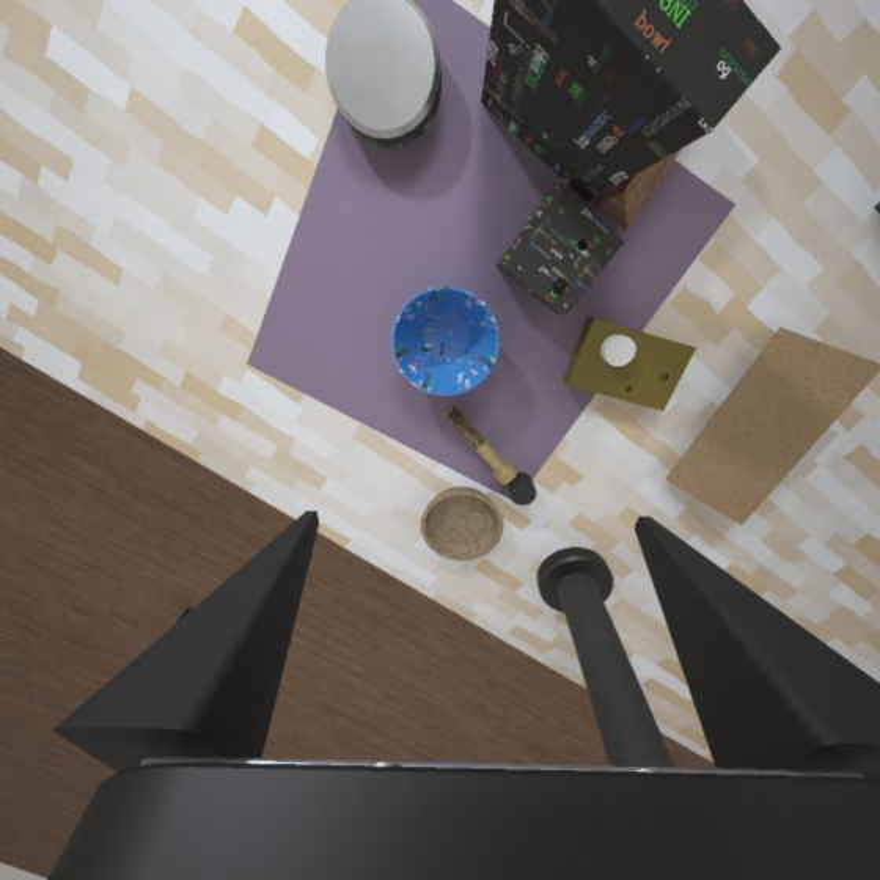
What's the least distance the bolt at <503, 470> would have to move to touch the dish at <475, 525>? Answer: 0.8 in
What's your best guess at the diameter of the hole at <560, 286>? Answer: 0.5 in
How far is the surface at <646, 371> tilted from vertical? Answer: 90°
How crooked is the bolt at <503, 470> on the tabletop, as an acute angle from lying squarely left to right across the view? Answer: 49°
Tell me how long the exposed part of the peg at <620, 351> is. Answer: 0.5 in
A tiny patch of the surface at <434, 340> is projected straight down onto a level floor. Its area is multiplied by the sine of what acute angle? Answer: 89°
